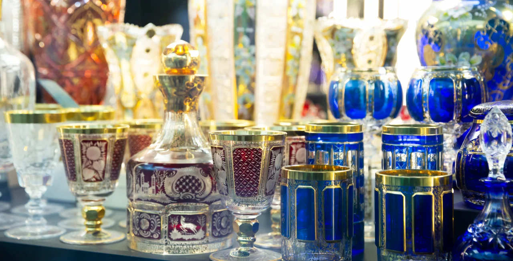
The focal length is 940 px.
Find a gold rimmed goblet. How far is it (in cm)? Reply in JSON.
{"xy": [92, 174], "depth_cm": 112.1}
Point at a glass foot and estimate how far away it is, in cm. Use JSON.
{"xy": [93, 237], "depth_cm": 114.3}
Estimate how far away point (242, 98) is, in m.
1.32
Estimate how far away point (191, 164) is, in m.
1.06
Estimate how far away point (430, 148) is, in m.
1.01
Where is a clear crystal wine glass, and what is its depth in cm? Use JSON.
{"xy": [34, 165], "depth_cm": 119.5}
